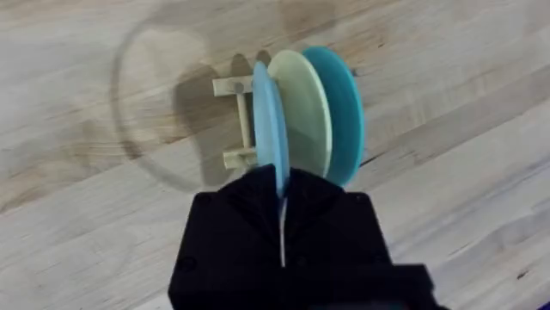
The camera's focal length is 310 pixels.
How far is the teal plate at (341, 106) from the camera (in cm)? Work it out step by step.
True span: about 9.6 cm
Edges: (326, 48), (351, 178)
Span in pixels = sqrt((351 - 326)^2 + (178 - 48)^2) = 132 px
Distance = focal length * true span / span in pixels = 310 * 9.6 / 132 = 22.5 cm
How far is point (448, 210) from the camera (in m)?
0.398
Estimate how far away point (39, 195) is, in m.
0.271
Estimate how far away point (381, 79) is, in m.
0.340
